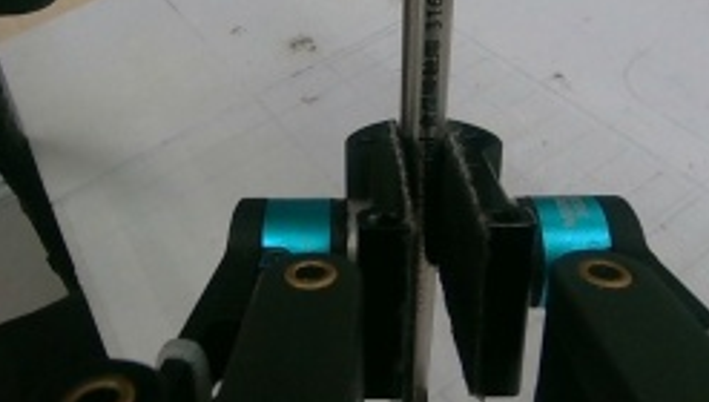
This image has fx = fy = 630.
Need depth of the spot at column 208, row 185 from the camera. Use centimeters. About 31.8 cm.
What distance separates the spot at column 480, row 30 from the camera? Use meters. About 0.370 m.
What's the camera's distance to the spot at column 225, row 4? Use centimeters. About 43.3 cm.
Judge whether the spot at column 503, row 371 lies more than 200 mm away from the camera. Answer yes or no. No.
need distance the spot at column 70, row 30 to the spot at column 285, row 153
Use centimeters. About 22.9 cm.
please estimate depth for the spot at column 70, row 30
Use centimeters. About 44.1 cm.
